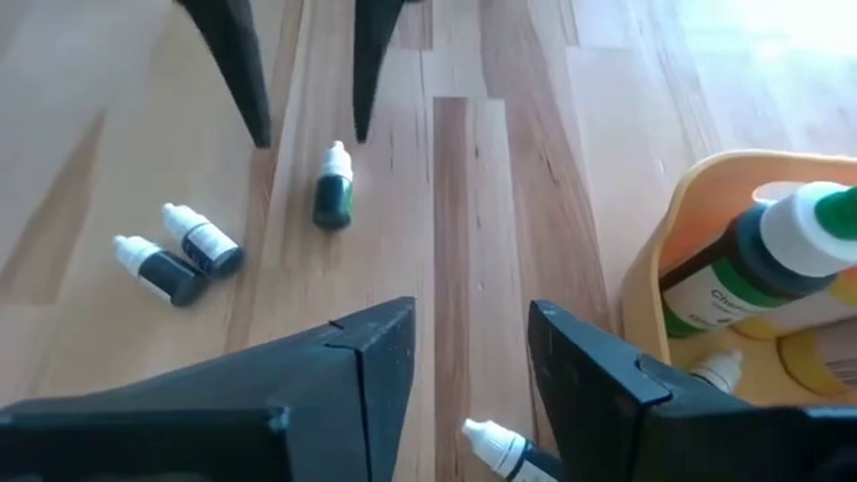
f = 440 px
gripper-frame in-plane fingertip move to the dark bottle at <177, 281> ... Left by 12.8 cm and down by 3.0 cm.
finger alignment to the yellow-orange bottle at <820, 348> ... Right by 15.8 cm and down by 5.4 cm.
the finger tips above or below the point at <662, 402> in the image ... Above.
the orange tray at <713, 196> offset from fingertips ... Right by 10.4 cm, up by 1.1 cm and forward by 8.0 cm.
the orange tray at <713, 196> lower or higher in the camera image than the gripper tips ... Higher.
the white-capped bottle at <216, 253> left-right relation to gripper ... Left.
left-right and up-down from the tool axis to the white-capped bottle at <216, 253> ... Left by 11.3 cm and down by 2.0 cm.
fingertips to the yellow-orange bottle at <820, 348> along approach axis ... 6.7 cm.
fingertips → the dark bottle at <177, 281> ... 15.6 cm.
